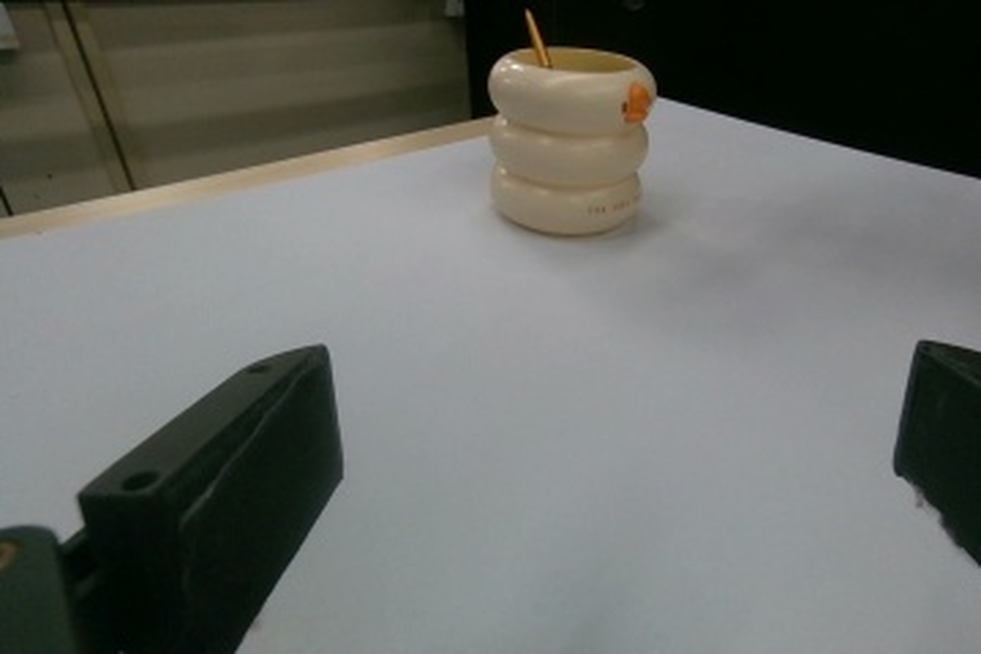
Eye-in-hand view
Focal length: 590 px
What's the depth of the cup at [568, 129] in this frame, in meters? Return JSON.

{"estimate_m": 0.339}

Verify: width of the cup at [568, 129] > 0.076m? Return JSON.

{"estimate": true}

